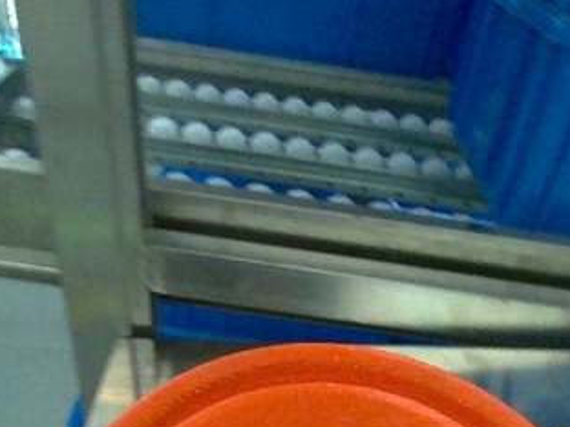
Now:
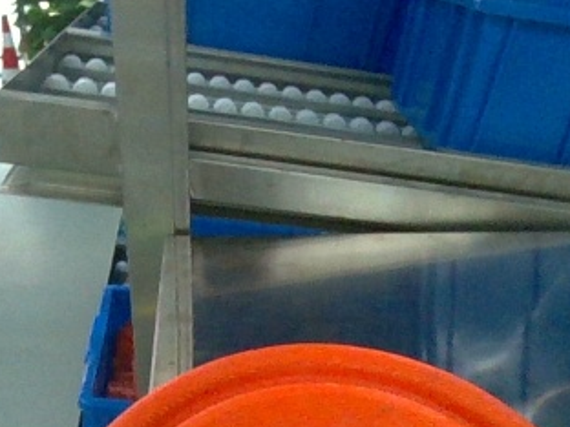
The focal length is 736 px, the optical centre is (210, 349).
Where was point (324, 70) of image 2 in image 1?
[366, 77]
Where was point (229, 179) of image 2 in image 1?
[201, 271]
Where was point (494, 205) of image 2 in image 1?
[561, 313]
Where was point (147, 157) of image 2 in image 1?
[90, 245]
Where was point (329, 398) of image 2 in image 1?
moved
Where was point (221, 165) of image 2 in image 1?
[190, 253]
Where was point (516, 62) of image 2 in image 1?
out of view
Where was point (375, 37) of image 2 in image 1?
[437, 35]
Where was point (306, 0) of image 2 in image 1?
out of view
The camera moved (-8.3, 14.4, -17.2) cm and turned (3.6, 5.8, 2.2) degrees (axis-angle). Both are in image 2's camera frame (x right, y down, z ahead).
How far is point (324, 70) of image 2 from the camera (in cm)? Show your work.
In image 1: (366, 77)
Lens distortion: small
Without the rotation = (366, 77) rotated by (-3.6, -5.8, -2.2) degrees = (278, 128)
Parallax in y = 128 - 70 = 58 px
Pixels from centre = 128 - 349 = -221 px
Depth = (focal length · move down - pixels from centre · move ahead) / parallax = (736 · 14.4 - (-221) · (-17.2)) / 58 = (10598.4 - 3801.2) / 58 = 6797.2 / 58 = 117.2 cm
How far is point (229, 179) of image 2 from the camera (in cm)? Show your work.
In image 1: (201, 271)
Lens distortion: small
Without the rotation = (201, 271) rotated by (-3.6, -5.8, -2.2) degrees = (124, 319)
Parallax in y = 319 - 179 = 140 px
Pixels from centre = 319 - 349 = -30 px
Depth = (focal length · move down - pixels from centre · move ahead) / parallax = (736 · 14.4 - (-30) · (-17.2)) / 140 = (10598.4 - 516) / 140 = 10082.4 / 140 = 72.0 cm
